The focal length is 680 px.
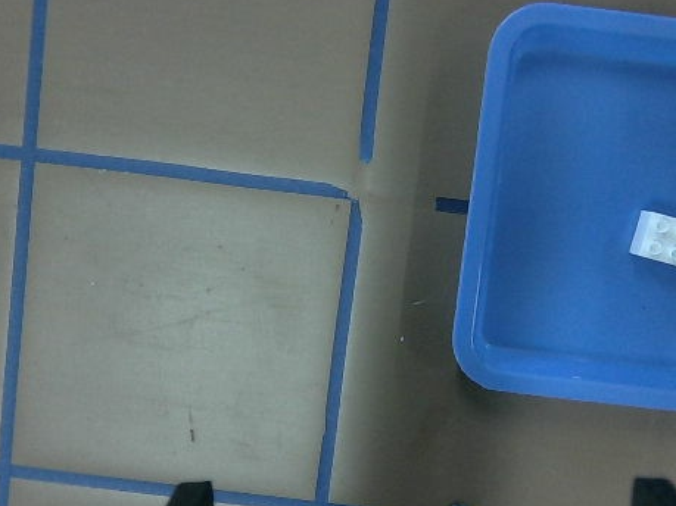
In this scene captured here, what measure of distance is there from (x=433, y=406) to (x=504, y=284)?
106 mm

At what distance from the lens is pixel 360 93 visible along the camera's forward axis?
19.09 inches

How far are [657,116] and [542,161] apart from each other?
8.7 cm

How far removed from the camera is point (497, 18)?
473 mm

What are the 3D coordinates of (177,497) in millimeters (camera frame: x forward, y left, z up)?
(139, 32, -49)

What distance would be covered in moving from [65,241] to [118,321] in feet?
0.228

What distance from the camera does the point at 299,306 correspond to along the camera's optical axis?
50.5cm

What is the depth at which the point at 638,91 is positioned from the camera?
47.2cm

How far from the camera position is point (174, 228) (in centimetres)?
50.4

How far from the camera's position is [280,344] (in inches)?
20.06

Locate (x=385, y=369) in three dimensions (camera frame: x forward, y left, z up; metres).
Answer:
(0.507, -0.035, -0.087)

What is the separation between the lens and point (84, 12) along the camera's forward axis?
19.29 inches

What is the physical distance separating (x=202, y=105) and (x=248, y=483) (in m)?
0.284

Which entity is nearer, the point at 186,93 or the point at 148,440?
the point at 186,93

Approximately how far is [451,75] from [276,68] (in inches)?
4.92

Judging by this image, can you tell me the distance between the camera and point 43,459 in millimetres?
530

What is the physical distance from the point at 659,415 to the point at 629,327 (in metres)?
0.072

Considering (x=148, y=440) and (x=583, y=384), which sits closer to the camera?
(x=583, y=384)

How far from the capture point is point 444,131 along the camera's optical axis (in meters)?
0.485

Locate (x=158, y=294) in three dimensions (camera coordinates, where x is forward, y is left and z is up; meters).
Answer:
(0.510, 0.132, -0.031)
